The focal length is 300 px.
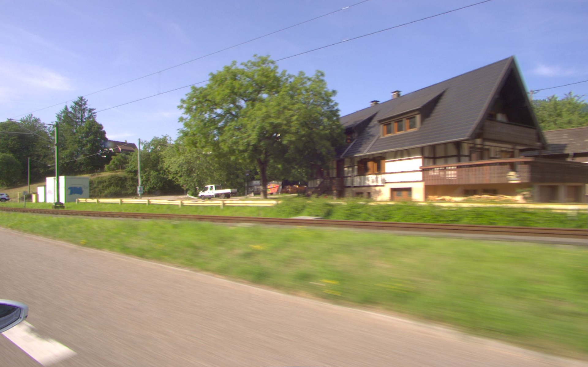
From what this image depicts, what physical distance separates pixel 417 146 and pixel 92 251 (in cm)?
1859

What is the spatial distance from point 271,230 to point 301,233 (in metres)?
0.67

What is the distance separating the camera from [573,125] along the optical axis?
27.0 metres

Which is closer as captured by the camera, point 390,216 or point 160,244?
point 160,244

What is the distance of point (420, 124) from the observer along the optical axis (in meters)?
21.7

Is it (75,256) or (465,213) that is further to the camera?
(465,213)

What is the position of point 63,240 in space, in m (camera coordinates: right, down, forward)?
(-6.36, 1.37, 8.28)

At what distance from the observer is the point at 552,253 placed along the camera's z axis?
4409mm

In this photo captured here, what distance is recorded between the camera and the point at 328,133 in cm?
2386

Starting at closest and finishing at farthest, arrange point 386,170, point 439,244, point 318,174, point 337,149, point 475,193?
point 439,244 → point 475,193 → point 386,170 → point 337,149 → point 318,174

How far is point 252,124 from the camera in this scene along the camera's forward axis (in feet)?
68.8

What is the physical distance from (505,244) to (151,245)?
6.62m

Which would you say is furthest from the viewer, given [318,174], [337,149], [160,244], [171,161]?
[171,161]

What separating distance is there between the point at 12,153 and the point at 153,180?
34.6m

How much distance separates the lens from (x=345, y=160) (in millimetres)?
27665

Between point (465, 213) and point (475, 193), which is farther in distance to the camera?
point (475, 193)

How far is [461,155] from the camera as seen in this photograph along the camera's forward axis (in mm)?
19466

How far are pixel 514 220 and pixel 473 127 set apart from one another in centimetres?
892

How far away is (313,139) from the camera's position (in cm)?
2605

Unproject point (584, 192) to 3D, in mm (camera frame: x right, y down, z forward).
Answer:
(18943, 200, 19622)

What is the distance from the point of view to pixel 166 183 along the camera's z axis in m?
76.7

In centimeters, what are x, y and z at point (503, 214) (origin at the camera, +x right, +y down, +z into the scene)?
(727, 87, 1046)

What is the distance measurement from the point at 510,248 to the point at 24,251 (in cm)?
1006
